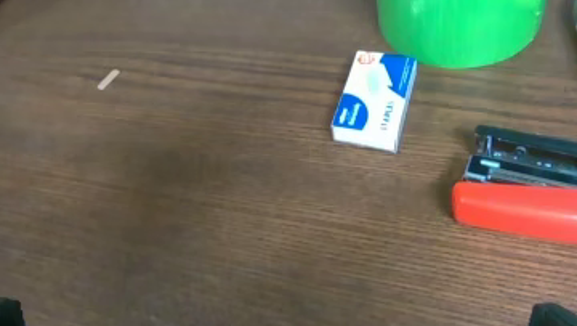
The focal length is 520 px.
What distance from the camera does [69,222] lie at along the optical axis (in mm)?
266

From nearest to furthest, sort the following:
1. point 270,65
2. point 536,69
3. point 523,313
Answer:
1. point 523,313
2. point 536,69
3. point 270,65

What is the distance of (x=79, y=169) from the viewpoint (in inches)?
11.27

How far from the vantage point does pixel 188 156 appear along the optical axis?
10.86 inches

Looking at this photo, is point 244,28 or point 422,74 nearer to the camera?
point 422,74

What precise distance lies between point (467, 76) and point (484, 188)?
0.267 feet

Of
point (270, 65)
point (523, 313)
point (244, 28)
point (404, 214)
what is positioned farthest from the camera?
point (244, 28)

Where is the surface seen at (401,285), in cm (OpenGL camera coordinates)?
(4.6, -4.9, -21.5)

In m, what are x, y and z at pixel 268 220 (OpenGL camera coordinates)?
(-0.010, -0.027, -0.244)

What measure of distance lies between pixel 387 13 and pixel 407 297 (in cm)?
15.0

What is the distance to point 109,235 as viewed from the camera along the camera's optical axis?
0.26m

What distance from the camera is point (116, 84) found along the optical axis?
0.32m

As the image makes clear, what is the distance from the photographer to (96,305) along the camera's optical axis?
0.775 ft

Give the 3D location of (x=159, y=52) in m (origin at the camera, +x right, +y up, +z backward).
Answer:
(-0.083, 0.072, -0.331)

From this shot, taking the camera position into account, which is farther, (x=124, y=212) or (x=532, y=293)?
(x=124, y=212)

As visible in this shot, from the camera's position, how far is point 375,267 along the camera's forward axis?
22.1 centimetres

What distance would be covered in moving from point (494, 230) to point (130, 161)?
185 mm

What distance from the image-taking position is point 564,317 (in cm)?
8.7

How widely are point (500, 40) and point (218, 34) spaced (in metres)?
0.17

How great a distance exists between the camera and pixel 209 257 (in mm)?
239

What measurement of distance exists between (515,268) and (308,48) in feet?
0.54

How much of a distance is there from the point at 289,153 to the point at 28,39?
23.4cm

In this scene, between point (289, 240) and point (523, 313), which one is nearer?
point (523, 313)
